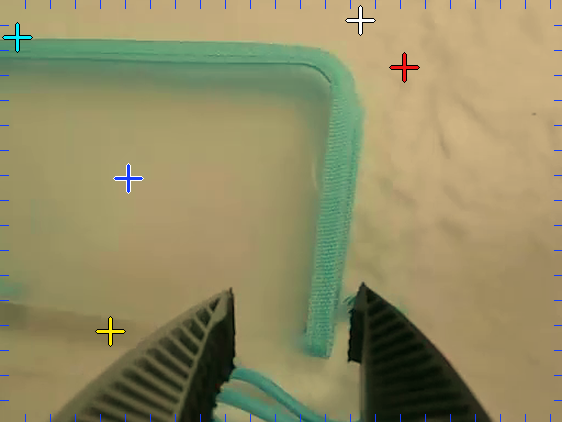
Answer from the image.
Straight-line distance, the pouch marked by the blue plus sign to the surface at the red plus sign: 5.2 in.
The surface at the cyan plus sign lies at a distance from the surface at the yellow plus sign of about 5.9 in.
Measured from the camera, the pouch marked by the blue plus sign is 9.0 in away.
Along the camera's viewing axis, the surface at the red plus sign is 8.1 in out.
